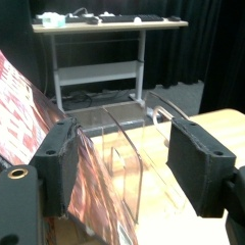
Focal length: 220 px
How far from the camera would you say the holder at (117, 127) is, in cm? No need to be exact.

33 centimetres.

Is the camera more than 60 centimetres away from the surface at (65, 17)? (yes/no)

yes

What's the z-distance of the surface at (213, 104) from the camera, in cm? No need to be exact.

I'd estimate 158 centimetres.

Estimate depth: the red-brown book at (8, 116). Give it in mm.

About 158 millimetres from the camera.

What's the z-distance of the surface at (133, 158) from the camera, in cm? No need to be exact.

Approximately 28 centimetres.

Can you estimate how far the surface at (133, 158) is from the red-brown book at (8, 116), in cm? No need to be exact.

About 17 centimetres, straight-line.

